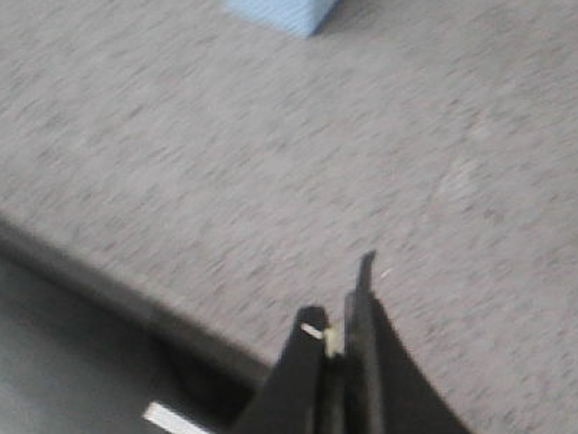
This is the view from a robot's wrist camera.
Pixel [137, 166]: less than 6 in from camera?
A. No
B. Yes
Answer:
A
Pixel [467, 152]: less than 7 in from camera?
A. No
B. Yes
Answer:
A
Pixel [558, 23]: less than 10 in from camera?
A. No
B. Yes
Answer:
A
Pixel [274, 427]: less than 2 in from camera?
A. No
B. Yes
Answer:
A
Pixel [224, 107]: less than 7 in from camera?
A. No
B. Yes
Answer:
A
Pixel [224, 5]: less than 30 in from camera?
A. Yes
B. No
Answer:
A
